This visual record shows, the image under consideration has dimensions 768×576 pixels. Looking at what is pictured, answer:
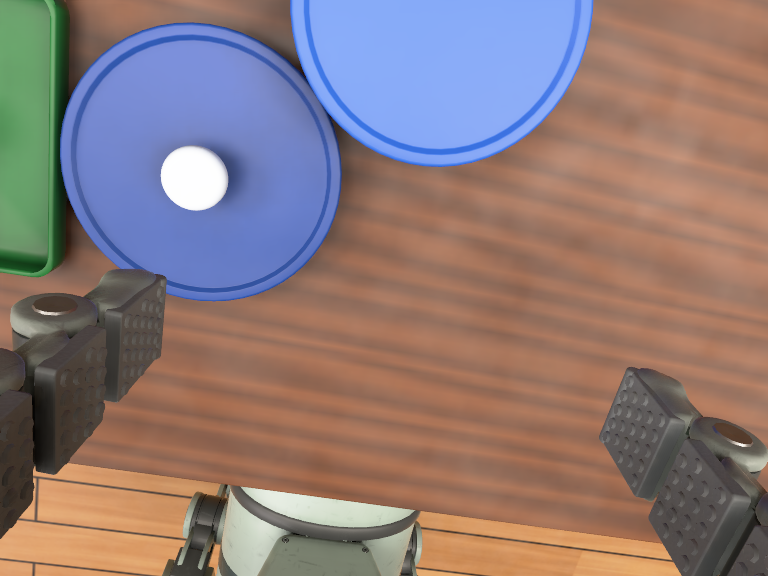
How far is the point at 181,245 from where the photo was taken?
0.927ft

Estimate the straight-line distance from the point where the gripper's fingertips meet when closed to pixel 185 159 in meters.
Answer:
0.15

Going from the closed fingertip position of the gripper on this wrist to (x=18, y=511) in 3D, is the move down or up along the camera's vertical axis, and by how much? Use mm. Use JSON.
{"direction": "down", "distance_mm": 18}

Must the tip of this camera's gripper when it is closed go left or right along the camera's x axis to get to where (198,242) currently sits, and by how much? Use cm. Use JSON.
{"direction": "left", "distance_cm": 9.3}

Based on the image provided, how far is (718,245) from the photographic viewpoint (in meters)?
0.32

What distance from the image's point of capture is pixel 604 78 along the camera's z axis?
286 mm

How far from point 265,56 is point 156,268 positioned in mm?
114

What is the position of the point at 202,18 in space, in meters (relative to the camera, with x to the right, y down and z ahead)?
(-0.083, -0.123, 0.266)

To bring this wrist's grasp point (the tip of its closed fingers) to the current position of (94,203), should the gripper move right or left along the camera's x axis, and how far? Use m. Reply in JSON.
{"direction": "left", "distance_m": 0.139}

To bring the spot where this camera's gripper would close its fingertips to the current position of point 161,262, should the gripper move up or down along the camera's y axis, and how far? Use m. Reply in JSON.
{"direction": "up", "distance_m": 0.031}

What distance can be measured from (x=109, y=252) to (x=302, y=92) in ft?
0.39

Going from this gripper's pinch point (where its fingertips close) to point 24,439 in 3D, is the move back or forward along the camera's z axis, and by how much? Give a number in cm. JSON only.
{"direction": "back", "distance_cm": 5.8}

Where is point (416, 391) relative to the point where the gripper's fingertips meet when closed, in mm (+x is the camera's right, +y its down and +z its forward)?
(16, 42, 187)

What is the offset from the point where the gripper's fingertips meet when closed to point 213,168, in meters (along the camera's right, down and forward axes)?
(-0.075, -0.069, 0.100)

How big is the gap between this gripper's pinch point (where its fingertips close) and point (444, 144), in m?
0.12

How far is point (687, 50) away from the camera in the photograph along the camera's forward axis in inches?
11.21

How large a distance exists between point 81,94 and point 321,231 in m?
0.12

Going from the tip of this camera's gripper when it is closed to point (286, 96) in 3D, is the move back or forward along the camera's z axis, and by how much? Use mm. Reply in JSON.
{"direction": "forward", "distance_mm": 115}

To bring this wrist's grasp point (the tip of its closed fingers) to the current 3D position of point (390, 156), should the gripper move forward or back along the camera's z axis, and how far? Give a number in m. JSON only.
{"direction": "forward", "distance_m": 0.084}

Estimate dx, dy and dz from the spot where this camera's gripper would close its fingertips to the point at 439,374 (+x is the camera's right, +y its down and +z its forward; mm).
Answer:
(29, 31, 185)
